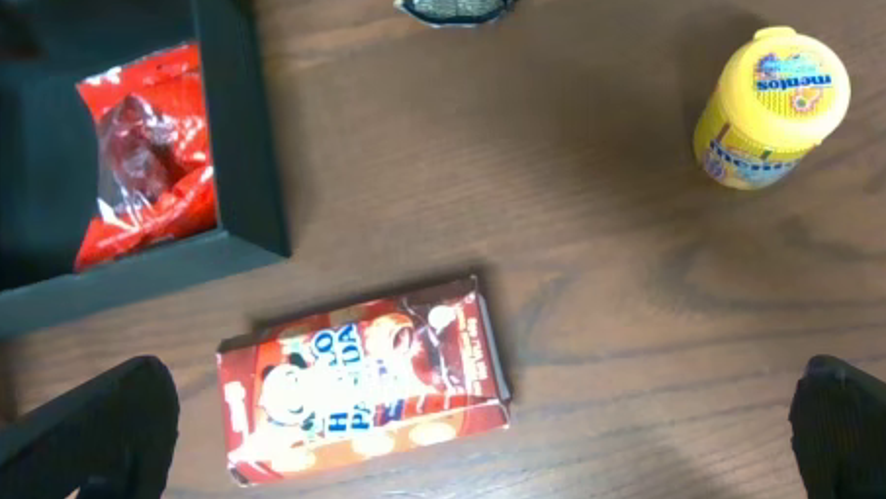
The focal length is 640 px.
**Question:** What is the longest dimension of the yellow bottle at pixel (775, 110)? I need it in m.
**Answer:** Maybe 0.091 meters.

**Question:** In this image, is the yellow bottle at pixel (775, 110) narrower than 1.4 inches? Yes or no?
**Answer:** No.

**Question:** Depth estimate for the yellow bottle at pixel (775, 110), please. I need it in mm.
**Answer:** I'd estimate 287 millimeters.

